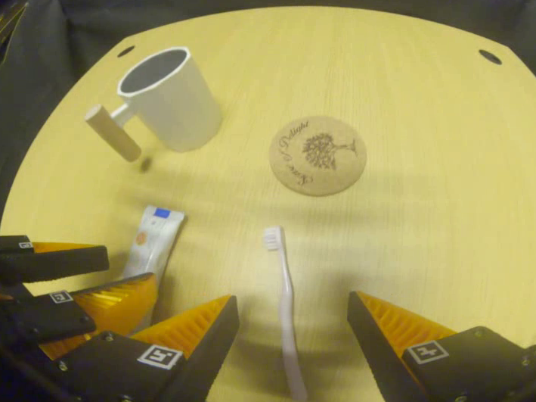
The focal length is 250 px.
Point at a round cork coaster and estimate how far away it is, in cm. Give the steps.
Location: (317, 151)
Opposite edges: (269, 155), (366, 155)
Span in pixels = 366 − 269 = 97 px
Physical span ≈ 10.1 cm
Depth = focal length × physical span / span in pixels = 250 × 10.1 / 97 = 26.0 cm
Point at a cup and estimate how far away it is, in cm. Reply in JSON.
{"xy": [162, 88], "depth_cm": 17.8}
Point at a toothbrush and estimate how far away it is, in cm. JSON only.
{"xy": [273, 232], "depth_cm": 22.4}
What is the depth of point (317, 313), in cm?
19.2
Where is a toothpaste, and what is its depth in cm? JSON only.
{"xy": [162, 221], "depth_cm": 23.5}
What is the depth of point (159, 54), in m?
0.200
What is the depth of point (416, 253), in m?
0.197
